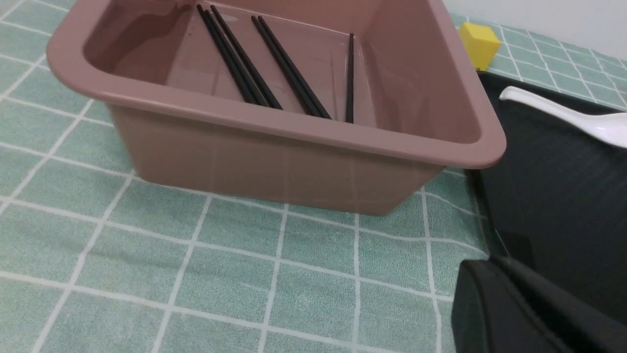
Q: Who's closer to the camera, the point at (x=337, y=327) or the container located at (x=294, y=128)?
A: the container located at (x=294, y=128)
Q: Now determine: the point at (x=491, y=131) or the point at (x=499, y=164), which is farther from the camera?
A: the point at (x=499, y=164)
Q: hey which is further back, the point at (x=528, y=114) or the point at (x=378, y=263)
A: the point at (x=528, y=114)
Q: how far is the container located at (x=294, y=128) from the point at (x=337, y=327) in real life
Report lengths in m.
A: about 0.109 m
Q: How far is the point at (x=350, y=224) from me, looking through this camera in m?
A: about 0.286 m
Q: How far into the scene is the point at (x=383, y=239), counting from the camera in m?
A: about 0.284 m
